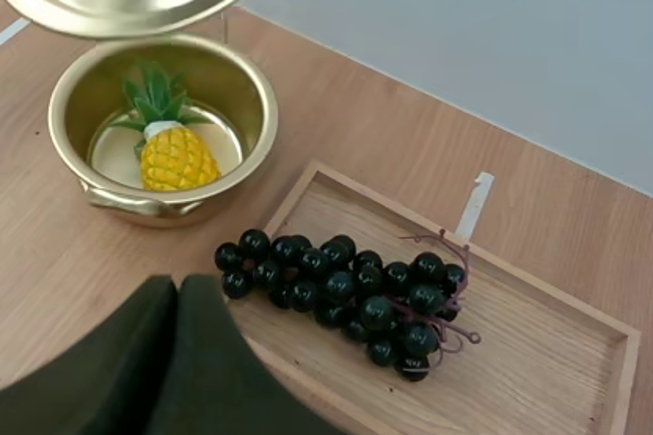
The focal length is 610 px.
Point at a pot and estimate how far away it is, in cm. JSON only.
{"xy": [231, 93], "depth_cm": 49.6}
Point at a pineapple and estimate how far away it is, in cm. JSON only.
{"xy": [178, 162], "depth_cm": 43.3}
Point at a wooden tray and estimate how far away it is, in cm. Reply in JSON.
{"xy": [517, 423], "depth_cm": 38.9}
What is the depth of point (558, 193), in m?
0.516
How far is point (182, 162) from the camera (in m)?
0.434
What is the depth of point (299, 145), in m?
0.527
